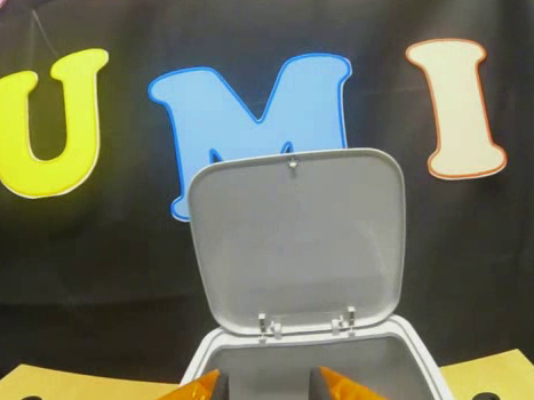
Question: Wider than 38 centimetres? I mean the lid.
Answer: No.

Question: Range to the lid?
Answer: 31.4 centimetres.

